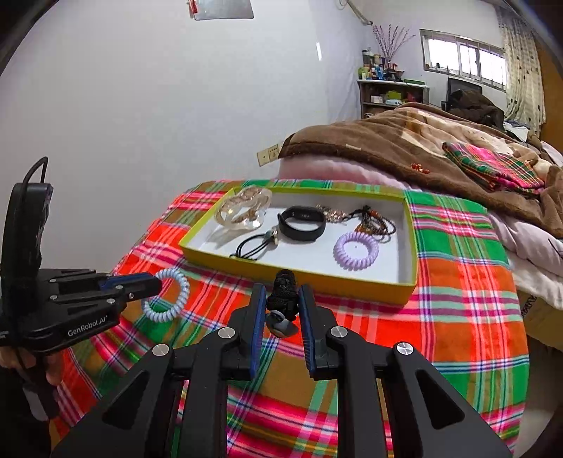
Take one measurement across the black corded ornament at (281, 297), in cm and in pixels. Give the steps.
Real size ≈ 4.1 cm
Edges: (281, 338), (282, 269)
Apparent size = √((282 - 281)² + (338 - 269)²) = 69 px
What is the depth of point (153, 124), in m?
0.726
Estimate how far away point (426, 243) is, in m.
0.228
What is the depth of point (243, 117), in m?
1.054
